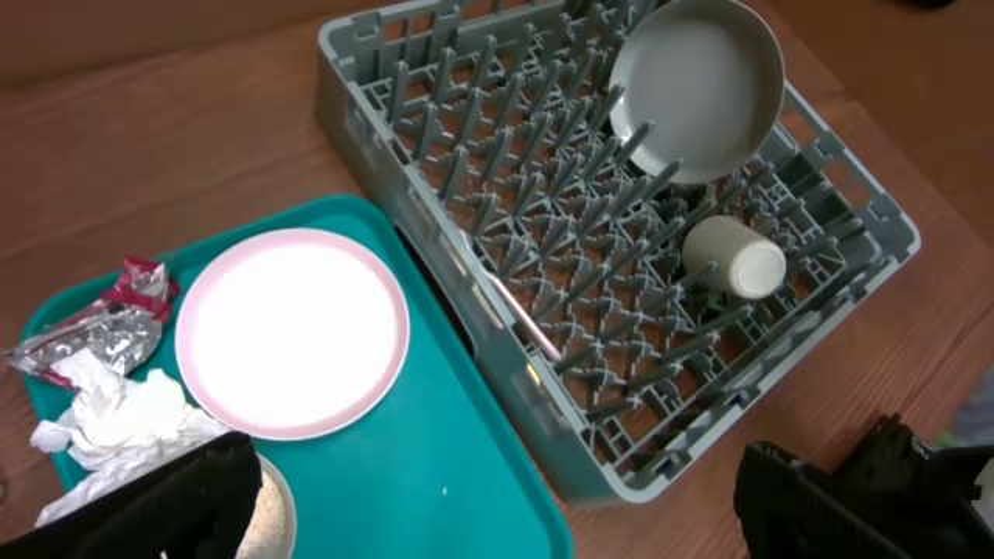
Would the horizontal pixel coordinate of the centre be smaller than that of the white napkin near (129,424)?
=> no
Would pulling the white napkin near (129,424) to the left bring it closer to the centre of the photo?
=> no
